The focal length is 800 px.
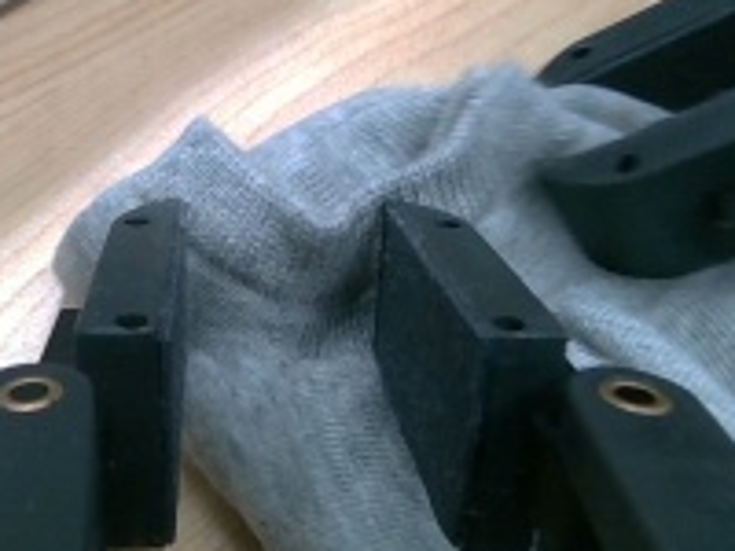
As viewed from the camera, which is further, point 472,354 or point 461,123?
point 461,123

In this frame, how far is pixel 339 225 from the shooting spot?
101mm

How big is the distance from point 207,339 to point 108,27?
0.266ft

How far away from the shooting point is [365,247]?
104mm

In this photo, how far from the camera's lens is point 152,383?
71mm

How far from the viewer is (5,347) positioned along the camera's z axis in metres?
0.111

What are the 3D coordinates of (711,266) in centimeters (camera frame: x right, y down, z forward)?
(3.9, -0.1, 10.3)

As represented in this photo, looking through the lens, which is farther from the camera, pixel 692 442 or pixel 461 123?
pixel 461 123

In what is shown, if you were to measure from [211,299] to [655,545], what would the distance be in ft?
0.193

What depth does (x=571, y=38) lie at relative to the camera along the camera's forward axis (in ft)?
0.559

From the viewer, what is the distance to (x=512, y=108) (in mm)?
105

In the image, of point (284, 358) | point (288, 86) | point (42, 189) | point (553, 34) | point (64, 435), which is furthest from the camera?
point (553, 34)

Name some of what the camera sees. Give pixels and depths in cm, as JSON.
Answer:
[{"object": "grey sock", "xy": [295, 240], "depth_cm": 10.0}]

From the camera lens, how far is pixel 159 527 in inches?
2.91

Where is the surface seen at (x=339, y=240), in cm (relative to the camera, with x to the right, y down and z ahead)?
(-0.4, -0.4, 10.1)

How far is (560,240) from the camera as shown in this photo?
0.351ft

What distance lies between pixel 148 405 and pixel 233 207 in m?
0.034

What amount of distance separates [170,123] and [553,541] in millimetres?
96
